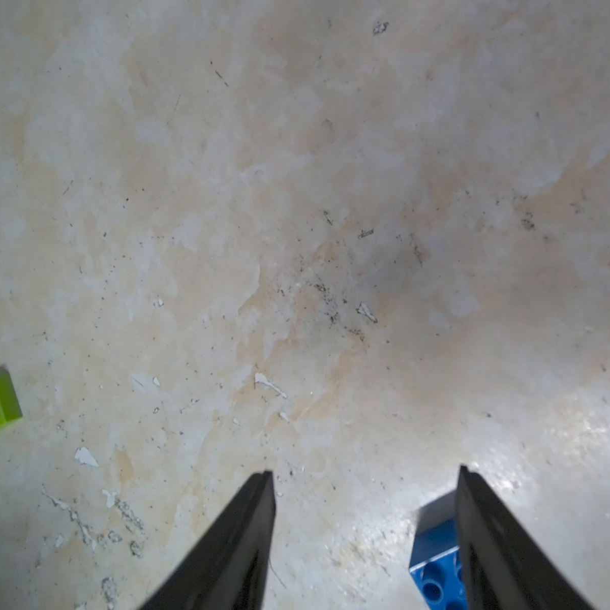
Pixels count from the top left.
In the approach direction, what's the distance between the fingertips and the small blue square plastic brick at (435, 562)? Roughly 0.018 m.
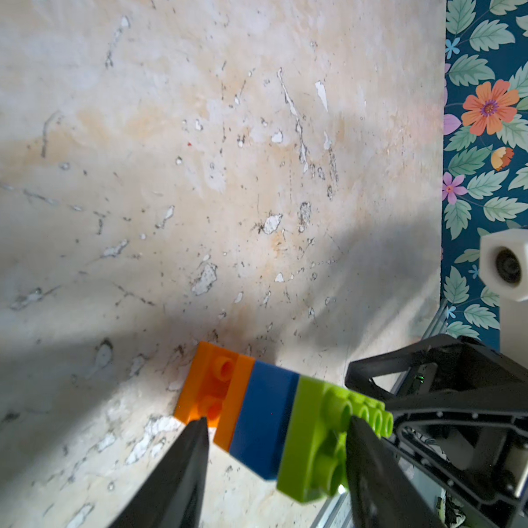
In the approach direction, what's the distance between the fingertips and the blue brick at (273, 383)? Roughly 0.014 m.
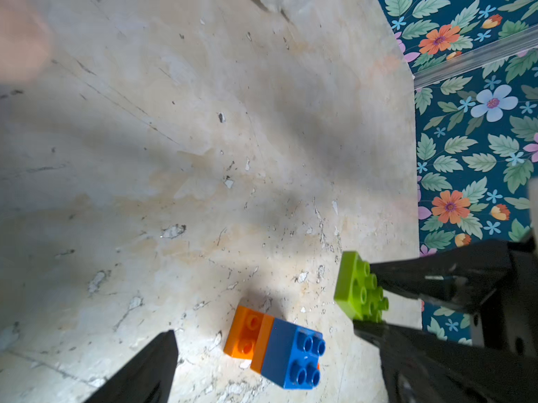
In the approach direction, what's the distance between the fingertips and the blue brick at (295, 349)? Roughly 0.026 m.
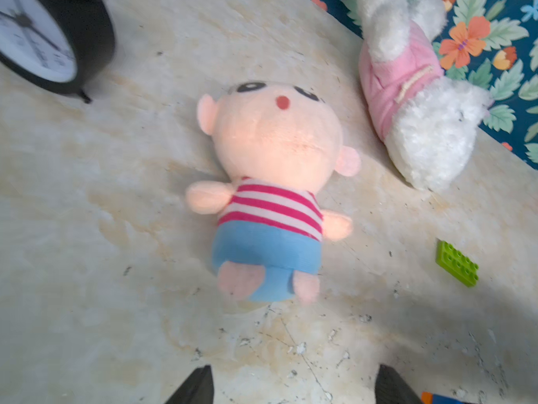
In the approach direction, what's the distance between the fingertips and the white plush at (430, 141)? Roughly 0.233 m.
